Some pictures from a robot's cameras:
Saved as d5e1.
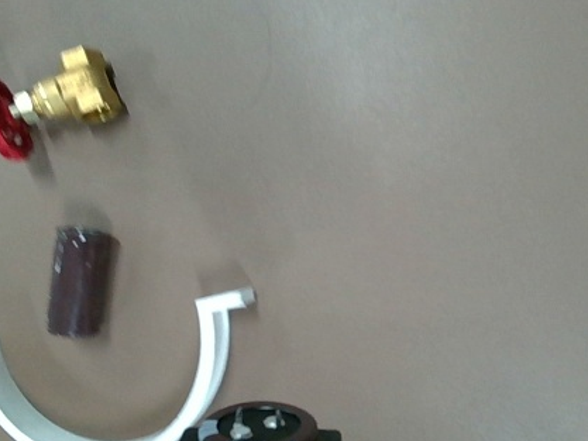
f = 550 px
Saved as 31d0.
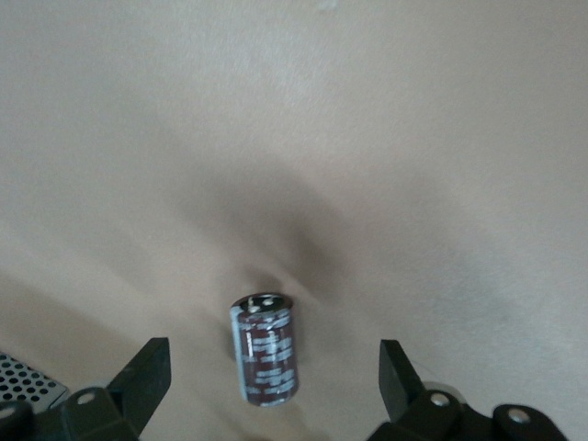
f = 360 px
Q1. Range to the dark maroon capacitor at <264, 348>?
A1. 0.162 m

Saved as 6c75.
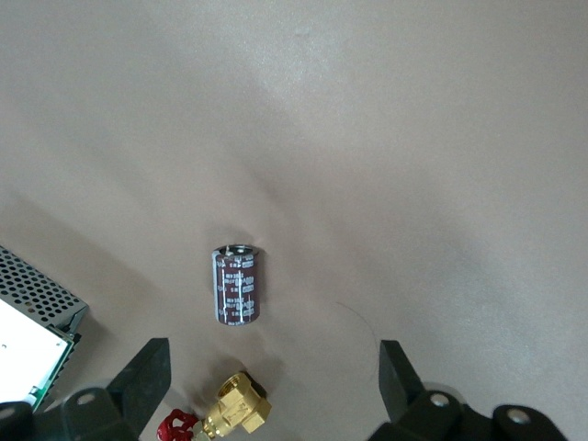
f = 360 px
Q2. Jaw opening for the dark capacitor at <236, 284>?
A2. 0.028 m

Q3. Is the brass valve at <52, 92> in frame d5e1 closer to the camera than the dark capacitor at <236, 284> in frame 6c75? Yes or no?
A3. no

